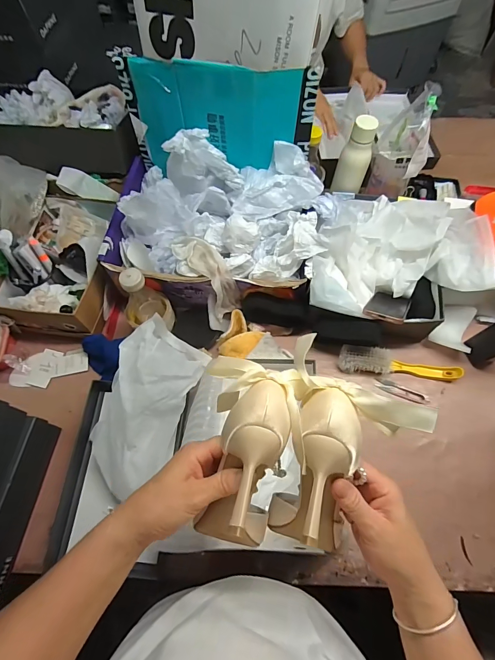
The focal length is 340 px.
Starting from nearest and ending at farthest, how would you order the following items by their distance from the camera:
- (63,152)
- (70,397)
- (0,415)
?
(0,415), (70,397), (63,152)

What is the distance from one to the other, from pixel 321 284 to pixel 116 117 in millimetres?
582

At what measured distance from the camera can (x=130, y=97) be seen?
65.0 centimetres

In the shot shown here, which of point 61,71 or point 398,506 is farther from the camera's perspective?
point 61,71

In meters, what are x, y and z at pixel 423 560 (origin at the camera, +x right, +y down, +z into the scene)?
(0.154, 0.202, 0.298)

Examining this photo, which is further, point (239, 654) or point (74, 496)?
point (74, 496)

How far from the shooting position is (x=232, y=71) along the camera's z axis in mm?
571

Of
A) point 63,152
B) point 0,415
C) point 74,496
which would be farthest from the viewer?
point 63,152

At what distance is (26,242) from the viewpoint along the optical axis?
2.178 ft

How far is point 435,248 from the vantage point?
2.205 feet

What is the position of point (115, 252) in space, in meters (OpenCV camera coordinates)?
(-0.264, -0.156, 0.683)

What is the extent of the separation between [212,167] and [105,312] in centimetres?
37.1

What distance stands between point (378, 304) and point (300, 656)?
593mm

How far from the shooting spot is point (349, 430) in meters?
0.30

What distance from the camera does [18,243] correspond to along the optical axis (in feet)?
2.21

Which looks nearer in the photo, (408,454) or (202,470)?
(202,470)

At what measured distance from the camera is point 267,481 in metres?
0.59

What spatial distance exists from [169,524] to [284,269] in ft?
1.55

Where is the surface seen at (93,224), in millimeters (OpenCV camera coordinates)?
(-355, -243, 785)

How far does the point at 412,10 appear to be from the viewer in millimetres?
1693

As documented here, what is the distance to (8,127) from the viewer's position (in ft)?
2.37

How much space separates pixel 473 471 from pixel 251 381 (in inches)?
21.03

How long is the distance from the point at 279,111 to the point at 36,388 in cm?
72.0
